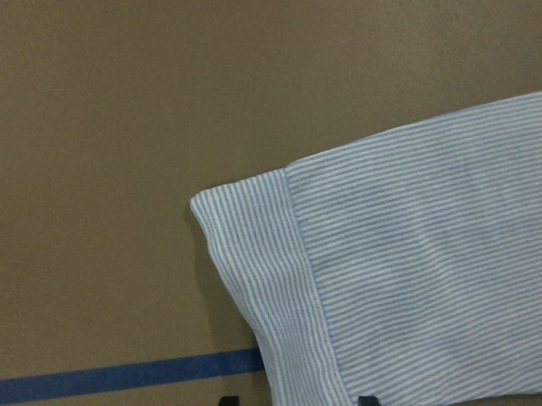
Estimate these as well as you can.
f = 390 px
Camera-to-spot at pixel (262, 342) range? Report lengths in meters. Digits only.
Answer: 0.162
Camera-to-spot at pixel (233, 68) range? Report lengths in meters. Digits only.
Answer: 0.179
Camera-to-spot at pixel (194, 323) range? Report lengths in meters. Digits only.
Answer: 0.168
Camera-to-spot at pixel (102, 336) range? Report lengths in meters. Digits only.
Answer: 0.162
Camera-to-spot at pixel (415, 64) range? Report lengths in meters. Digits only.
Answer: 0.192
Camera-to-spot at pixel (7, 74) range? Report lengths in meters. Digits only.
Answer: 0.164
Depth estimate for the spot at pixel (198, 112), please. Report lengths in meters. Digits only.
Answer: 0.175
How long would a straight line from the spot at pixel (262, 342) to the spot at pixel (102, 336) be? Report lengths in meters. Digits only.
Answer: 0.066
